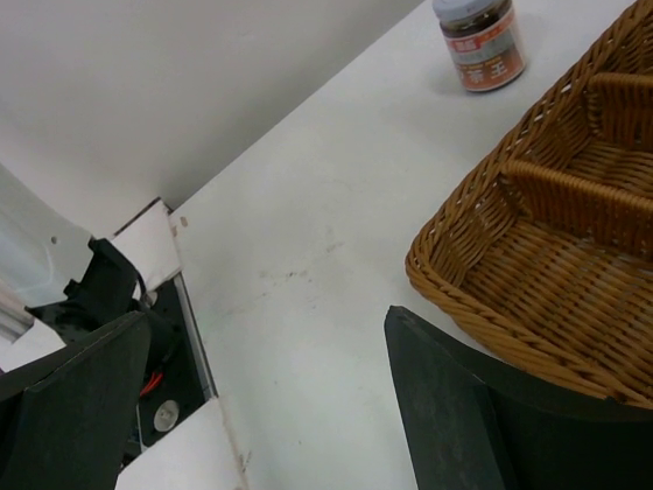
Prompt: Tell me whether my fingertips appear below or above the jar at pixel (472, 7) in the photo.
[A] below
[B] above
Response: [A] below

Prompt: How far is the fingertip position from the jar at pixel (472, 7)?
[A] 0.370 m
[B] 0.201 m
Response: [A] 0.370 m

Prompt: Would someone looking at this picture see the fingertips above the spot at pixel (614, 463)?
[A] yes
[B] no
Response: [A] yes

